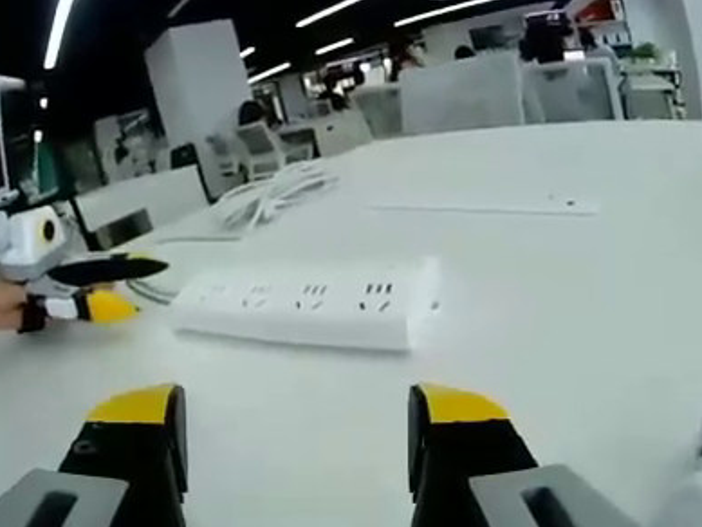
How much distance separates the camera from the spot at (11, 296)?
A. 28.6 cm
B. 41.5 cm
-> A
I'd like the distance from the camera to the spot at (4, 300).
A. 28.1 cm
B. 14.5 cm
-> A
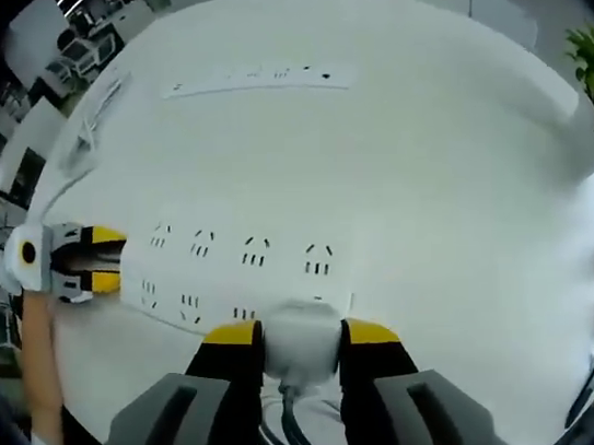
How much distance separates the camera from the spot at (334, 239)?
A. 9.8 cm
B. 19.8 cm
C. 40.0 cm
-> B
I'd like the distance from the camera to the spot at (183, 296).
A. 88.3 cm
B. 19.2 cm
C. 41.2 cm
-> B
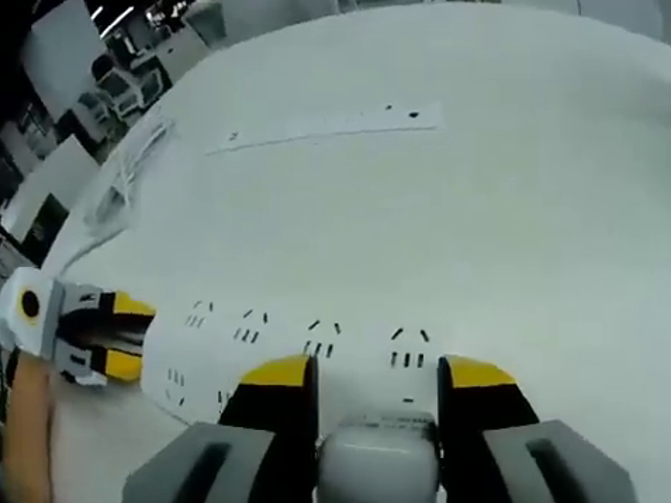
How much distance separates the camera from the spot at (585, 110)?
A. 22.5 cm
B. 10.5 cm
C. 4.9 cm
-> A
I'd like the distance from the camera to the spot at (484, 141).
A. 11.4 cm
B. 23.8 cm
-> B
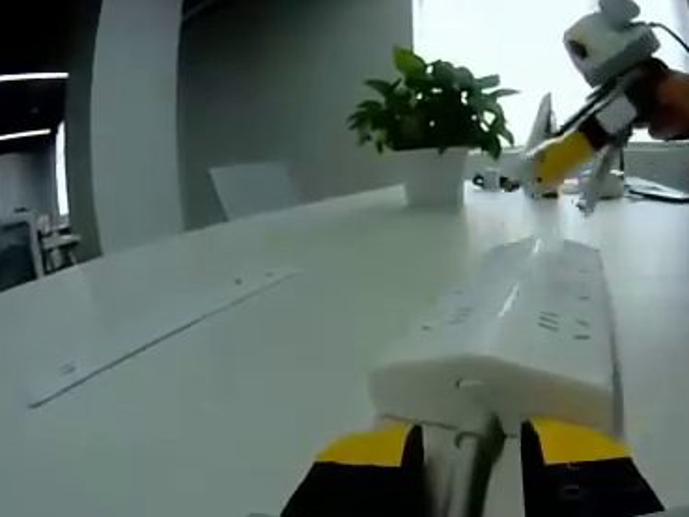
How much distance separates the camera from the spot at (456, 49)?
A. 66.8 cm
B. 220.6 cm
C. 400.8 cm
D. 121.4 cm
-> B
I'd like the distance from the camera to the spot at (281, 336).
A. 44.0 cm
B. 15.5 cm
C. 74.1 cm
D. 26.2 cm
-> D
